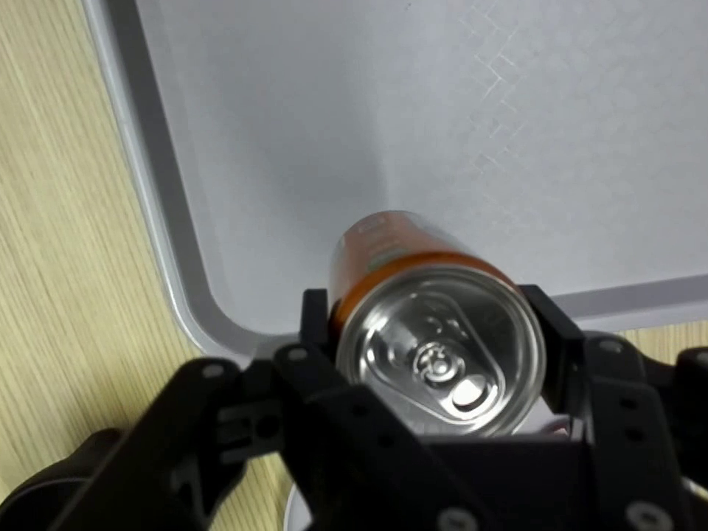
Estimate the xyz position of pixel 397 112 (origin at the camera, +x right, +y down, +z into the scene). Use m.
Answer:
(0.022, -0.078, 0.275)

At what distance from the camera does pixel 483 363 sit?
0.477 ft

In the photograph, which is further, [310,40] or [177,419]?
[310,40]

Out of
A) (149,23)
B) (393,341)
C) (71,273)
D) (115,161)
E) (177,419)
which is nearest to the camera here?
(177,419)

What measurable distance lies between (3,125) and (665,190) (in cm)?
35.0

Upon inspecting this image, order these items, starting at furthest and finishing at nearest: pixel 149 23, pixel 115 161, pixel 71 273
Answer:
pixel 71 273, pixel 115 161, pixel 149 23

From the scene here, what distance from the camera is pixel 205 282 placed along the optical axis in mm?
301

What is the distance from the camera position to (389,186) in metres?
0.29

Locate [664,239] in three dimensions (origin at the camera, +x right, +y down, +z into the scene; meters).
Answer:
(0.170, -0.015, 0.307)

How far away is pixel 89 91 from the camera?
10.46 inches

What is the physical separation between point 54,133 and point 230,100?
95 mm

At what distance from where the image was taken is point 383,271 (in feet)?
0.49

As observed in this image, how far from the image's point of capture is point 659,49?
27.0cm

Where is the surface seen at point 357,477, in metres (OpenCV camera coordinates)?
(0.000, 0.031, 0.080)

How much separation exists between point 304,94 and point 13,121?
5.98 inches

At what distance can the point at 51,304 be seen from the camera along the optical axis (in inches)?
12.05

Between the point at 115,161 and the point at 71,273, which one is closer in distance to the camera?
the point at 115,161

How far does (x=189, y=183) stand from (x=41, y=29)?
0.10m

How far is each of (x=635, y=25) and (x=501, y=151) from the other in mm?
83

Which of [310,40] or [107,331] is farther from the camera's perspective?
[107,331]

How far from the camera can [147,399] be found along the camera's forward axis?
33.2 cm

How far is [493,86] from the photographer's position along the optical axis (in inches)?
10.73

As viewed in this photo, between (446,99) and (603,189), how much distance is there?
0.324 ft
